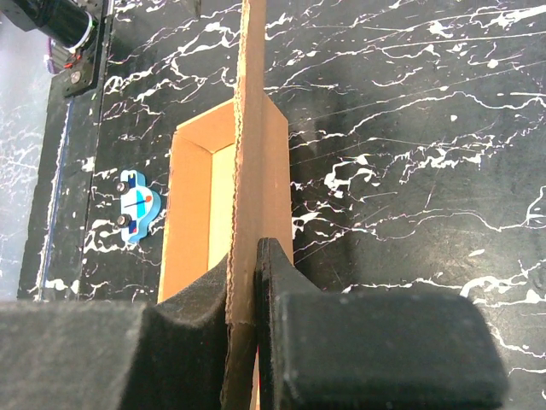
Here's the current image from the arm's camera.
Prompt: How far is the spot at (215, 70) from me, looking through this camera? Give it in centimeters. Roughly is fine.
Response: about 38 cm

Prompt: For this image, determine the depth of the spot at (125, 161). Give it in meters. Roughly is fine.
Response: about 0.41 m

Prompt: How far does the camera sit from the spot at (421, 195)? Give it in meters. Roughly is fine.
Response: about 0.25 m

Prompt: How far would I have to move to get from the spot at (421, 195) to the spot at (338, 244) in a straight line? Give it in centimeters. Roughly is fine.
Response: about 7 cm

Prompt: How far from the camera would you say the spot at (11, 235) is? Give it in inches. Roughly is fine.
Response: about 19 in

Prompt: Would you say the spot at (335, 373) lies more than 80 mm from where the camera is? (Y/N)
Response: N

